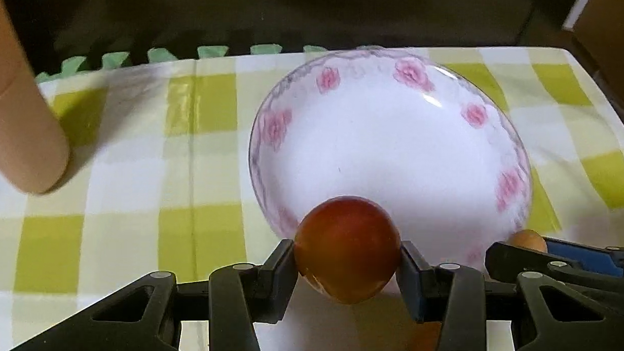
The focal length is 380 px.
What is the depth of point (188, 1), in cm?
26.7
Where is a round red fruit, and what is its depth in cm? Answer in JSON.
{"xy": [347, 248], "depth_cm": 13.3}
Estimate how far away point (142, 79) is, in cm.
27.5
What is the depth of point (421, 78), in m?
0.288
